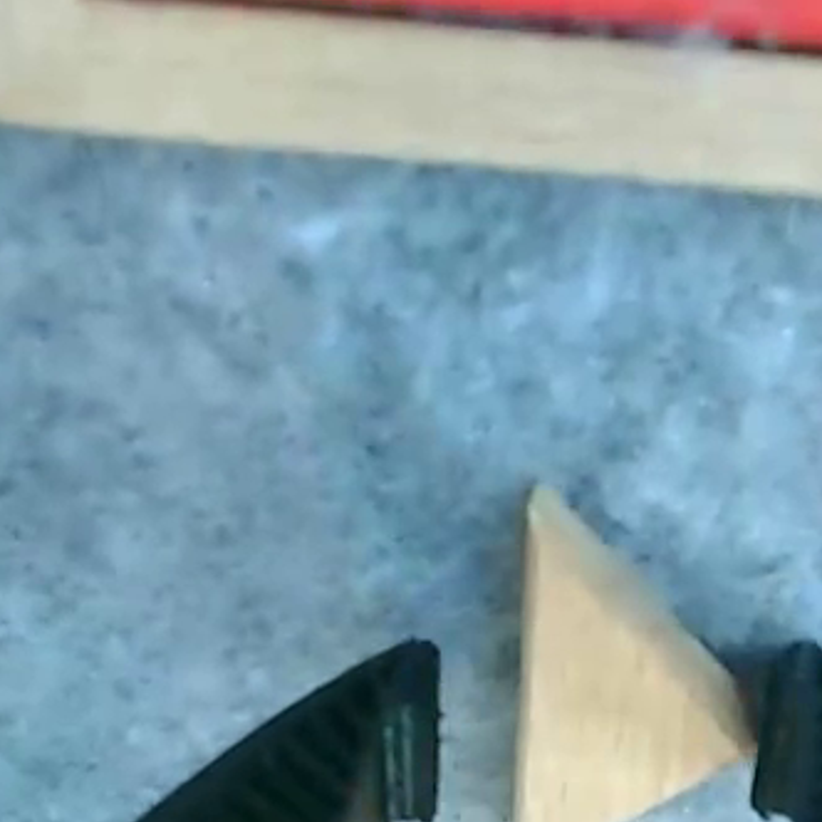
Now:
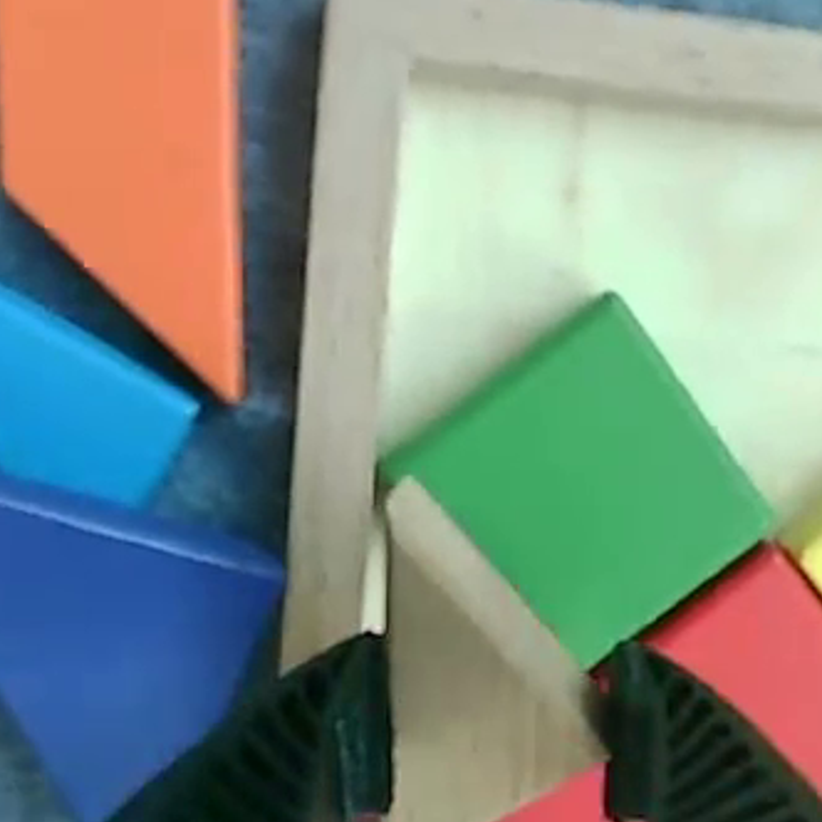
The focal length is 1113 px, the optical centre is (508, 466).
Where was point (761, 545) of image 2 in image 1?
out of view
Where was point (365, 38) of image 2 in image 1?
out of view
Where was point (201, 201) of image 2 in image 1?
out of view
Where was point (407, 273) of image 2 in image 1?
out of view
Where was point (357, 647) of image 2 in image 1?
on the gripper
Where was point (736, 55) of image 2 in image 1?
out of view
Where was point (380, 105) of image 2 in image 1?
out of view
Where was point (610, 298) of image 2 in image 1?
out of view
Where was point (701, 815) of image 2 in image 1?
on the gripper
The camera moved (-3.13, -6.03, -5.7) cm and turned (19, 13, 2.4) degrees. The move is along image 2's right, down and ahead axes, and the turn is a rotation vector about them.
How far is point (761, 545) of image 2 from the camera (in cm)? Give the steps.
Match in image 1: out of view, so can't triangulate
Depth: about 13.8 cm
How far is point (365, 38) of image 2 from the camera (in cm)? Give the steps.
Match in image 1: out of view, so can't triangulate
Depth: about 12.3 cm
